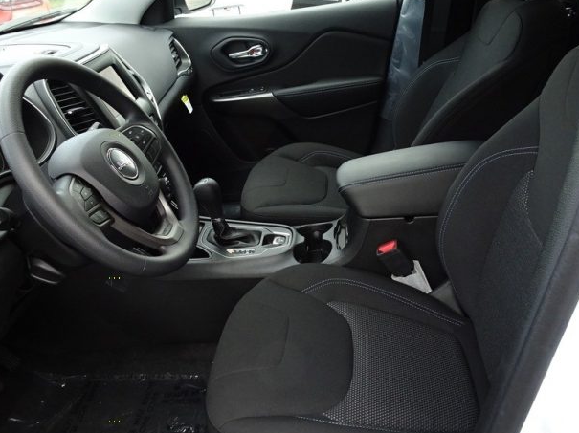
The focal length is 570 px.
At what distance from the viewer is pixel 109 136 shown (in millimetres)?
1103

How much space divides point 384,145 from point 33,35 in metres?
1.25

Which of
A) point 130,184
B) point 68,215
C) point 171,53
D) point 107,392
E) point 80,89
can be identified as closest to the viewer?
point 68,215

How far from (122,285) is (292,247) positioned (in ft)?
1.43

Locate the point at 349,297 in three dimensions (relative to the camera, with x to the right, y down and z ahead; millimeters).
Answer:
(121, 164, 1133)

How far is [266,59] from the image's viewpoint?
7.21ft

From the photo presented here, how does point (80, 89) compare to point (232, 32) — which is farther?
point (232, 32)

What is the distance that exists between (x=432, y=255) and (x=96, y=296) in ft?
2.79

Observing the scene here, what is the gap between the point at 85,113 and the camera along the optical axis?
1.34m

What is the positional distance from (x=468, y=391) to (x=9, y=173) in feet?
3.17

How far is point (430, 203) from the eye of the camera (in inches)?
48.7

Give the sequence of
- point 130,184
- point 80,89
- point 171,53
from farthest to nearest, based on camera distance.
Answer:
point 171,53, point 80,89, point 130,184

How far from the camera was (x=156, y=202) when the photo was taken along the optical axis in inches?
46.4

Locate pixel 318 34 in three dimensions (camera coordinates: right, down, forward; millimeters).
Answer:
(110, -692, 2175)

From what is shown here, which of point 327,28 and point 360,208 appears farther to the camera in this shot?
point 327,28

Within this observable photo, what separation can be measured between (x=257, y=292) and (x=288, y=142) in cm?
123

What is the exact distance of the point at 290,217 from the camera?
160 cm

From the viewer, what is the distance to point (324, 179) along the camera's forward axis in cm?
178

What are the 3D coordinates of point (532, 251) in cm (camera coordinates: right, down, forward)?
(36, 5, 83)

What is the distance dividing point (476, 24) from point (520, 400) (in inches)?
53.4

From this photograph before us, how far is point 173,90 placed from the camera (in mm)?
1929

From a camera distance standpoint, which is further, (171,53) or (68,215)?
(171,53)

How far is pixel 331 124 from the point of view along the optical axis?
227 centimetres
